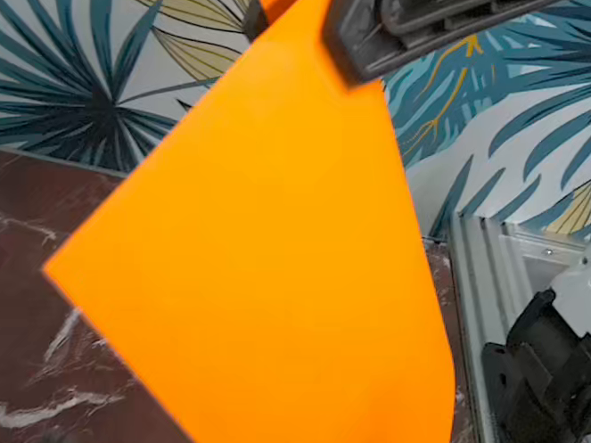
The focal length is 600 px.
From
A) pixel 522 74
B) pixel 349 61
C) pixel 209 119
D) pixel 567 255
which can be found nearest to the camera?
pixel 209 119

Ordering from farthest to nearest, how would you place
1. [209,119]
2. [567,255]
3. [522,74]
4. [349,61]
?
[567,255] > [522,74] > [349,61] > [209,119]

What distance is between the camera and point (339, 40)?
124 millimetres

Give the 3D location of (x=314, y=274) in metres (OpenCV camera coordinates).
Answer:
(0.004, 0.009, 0.122)

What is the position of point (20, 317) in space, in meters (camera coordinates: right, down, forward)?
(-0.241, 0.075, 0.592)

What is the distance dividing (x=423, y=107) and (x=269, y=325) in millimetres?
661

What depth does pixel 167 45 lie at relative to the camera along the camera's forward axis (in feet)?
2.397

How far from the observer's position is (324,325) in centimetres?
12.6

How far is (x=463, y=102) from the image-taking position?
0.721m

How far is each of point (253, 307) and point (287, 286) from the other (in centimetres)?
1.0

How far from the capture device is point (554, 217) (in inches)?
32.01

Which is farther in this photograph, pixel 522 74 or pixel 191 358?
pixel 522 74

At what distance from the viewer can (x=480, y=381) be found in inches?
24.17

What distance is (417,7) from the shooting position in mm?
142

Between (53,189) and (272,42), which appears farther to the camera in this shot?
(53,189)

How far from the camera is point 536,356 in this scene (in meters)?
0.486

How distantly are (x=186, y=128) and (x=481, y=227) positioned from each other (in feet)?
2.515

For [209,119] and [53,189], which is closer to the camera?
[209,119]

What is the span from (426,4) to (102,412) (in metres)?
0.473

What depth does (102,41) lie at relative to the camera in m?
0.737

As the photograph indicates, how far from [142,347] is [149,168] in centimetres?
2.2

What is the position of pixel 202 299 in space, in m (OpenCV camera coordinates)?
(-0.013, 0.010, 0.095)

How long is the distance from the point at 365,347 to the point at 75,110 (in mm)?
740
